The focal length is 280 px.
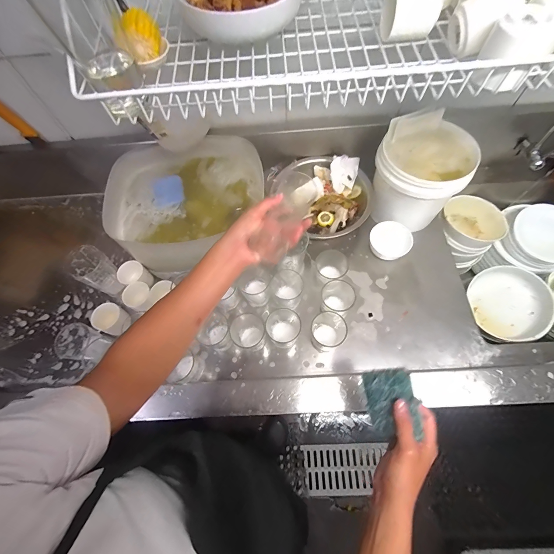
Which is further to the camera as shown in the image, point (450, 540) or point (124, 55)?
point (450, 540)

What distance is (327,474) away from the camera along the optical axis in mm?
1276

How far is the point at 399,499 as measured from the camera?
374 mm

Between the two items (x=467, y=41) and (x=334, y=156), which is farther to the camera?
(x=334, y=156)

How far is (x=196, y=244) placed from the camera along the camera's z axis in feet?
2.13

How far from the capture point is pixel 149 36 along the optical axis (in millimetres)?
411

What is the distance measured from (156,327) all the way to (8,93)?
1010 mm

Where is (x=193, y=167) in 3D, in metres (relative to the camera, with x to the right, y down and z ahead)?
(-0.233, -0.304, 0.788)

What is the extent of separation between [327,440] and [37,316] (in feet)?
4.09

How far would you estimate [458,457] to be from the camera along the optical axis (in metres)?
1.28

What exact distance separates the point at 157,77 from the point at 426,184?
0.57 meters

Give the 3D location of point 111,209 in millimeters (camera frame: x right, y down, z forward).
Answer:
(-395, -161, 678)

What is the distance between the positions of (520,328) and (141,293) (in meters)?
0.99

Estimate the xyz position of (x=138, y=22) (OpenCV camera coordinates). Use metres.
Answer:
(-0.196, -0.360, 0.402)

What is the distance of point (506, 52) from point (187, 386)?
0.77 metres

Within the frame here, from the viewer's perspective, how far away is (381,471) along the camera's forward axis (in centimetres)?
41.5

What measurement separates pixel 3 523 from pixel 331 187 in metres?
0.82

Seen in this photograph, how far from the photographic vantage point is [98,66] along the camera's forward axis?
37.4 centimetres

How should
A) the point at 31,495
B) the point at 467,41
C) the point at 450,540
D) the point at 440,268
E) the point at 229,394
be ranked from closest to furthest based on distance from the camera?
the point at 31,495 → the point at 467,41 → the point at 229,394 → the point at 440,268 → the point at 450,540

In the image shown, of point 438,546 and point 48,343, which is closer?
point 48,343

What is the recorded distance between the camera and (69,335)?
0.72 m

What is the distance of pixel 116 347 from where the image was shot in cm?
39.5

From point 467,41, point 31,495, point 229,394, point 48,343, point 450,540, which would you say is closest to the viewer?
point 31,495
